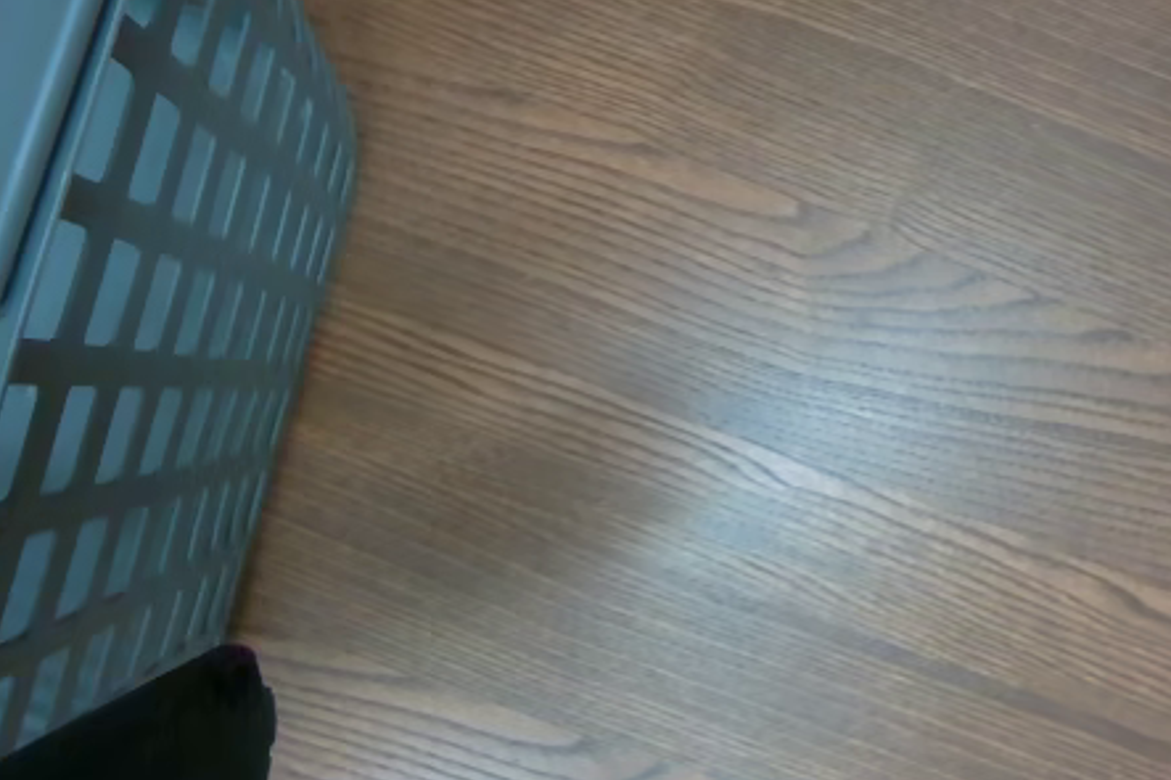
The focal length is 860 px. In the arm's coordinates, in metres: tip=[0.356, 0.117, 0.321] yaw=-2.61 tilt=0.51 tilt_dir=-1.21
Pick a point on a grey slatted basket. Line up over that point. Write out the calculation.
Grey slatted basket: at (88, 326)
Spot straight below the gripper: (625, 491)
Offset right in the picture ~ -0.129 m
Offset up in the picture ~ 0.053 m
Picture right, in the arm's axes = (cos(yaw), sin(yaw)) = (cos(-2.61), sin(-2.61)) = (-0.862, -0.507)
Picture up, in the arm's axes = (-sin(yaw), cos(yaw)) = (0.507, -0.862)
Move = offset right * picture right + offset up * picture up = -0.129 * (-0.862, -0.507) + 0.053 * (0.507, -0.862) = (0.138, 0.020) m
Goal = tip + move = (0.356, 0.117) + (0.138, 0.020) = (0.494, 0.137) m
Length of the move = sqrt(0.138**2 + 0.020**2) = 0.139 m
Lined up before the move (within 0.02 m)? 0.139 >= 0.02, so no
